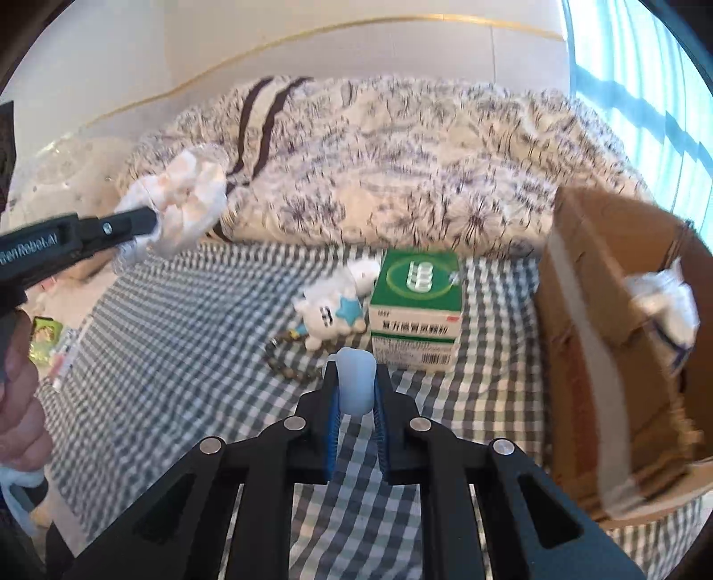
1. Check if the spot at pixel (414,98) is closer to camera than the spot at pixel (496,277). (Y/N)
N
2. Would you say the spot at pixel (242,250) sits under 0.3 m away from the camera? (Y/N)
N
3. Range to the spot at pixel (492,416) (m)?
Judging by eye, the spot at pixel (492,416) is 0.20 m from the camera.
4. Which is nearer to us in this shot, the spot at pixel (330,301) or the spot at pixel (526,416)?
Comparing how far the spot at pixel (330,301) and the spot at pixel (526,416) are from the camera, the nearer is the spot at pixel (526,416).
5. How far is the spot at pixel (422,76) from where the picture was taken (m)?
The spot at pixel (422,76) has a depth from the camera of 0.54 m.
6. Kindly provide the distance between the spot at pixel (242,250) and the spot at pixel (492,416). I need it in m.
The Euclidean distance from the spot at pixel (242,250) to the spot at pixel (492,416) measures 0.45 m.
